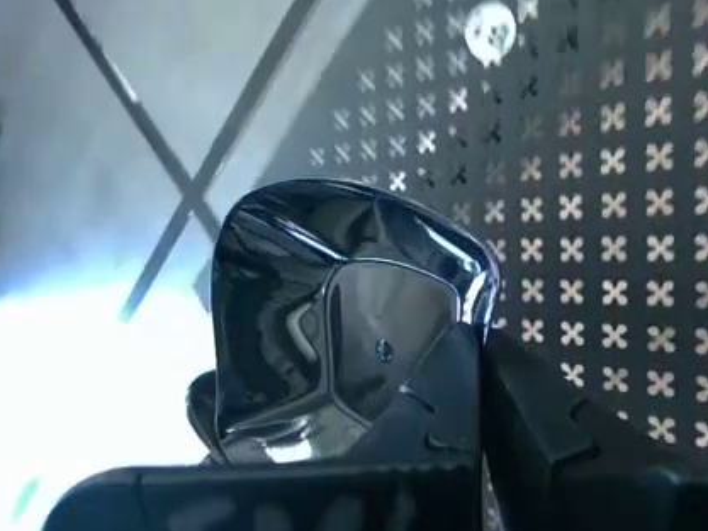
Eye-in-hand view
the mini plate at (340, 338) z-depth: 135 mm
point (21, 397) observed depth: 2810 mm
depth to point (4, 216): 2840 mm
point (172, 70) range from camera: 1944 mm
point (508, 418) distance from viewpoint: 77 mm
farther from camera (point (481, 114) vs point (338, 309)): point (481, 114)
